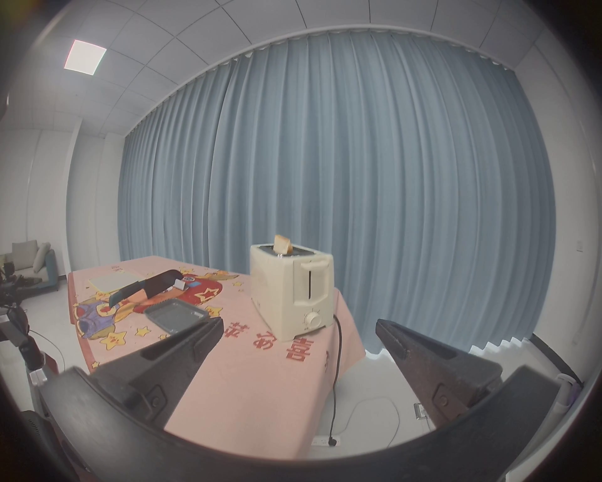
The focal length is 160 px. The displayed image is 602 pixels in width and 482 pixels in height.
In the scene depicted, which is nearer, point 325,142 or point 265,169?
point 325,142

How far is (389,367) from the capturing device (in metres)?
0.89

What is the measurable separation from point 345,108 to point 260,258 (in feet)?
3.86

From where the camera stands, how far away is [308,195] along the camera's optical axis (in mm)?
1058

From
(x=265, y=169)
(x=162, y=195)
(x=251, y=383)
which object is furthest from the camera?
(x=162, y=195)

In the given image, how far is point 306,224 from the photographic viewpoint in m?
1.08

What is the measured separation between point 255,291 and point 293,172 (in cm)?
90.3

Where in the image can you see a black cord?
(335, 377)

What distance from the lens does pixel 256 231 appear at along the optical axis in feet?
3.92

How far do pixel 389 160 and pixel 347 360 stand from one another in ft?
3.55

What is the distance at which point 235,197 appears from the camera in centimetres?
122.9

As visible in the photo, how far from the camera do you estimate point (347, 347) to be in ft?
1.40

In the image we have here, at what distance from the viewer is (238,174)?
1.20 meters

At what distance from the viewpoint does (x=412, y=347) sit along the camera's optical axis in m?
0.06

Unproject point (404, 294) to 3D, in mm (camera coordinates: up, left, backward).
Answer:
(-360, -691, -948)

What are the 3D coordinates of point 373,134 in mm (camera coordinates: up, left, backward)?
(691, -474, -894)

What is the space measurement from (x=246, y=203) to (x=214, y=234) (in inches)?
15.92

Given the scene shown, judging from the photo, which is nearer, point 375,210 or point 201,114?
point 375,210
